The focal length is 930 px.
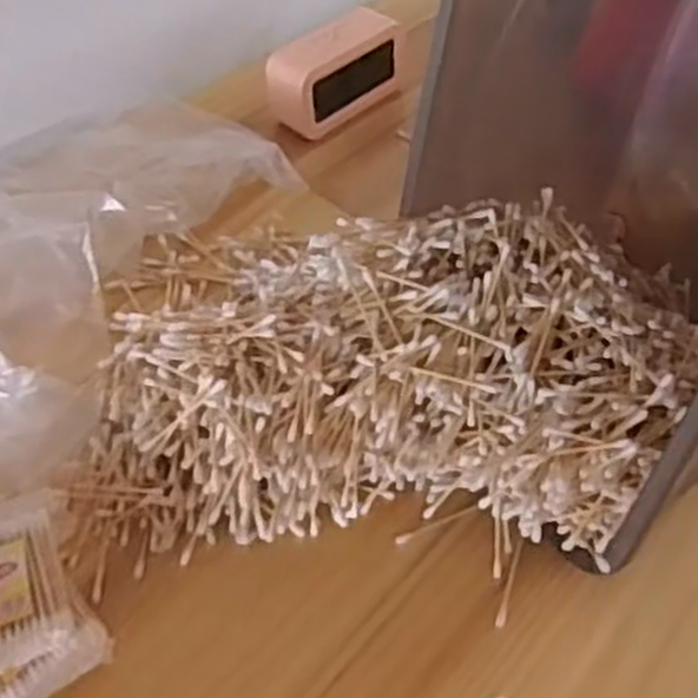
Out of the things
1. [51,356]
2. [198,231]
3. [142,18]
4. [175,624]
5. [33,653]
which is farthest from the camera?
[142,18]

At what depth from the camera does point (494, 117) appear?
0.58 m

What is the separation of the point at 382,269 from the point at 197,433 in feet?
0.48

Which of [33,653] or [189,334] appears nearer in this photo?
[33,653]

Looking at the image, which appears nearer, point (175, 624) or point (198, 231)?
point (175, 624)

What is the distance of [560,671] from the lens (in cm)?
54.1

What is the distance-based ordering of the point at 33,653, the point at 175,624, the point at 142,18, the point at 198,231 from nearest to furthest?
1. the point at 33,653
2. the point at 175,624
3. the point at 198,231
4. the point at 142,18

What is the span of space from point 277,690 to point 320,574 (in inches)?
2.70

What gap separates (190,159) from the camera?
72.9 centimetres

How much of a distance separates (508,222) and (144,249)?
29.6 cm

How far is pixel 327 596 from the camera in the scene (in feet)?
1.91

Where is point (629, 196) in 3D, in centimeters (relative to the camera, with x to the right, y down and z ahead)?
(24.7, -13.5, 78.7)

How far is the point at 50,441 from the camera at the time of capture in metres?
0.62

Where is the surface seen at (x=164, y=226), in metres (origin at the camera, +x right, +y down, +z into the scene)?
(-0.135, -0.093, 0.717)

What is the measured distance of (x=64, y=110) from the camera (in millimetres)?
834

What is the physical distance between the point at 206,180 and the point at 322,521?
28.4cm

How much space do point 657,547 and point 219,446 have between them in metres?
0.28

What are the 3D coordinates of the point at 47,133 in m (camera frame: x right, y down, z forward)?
(-0.254, -0.187, 0.828)

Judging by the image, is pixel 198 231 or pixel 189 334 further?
pixel 198 231

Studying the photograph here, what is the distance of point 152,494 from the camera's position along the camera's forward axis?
600 mm

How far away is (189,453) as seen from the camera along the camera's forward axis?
1.921 feet

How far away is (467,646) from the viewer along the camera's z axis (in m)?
0.55

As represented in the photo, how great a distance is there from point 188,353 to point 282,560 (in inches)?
5.50
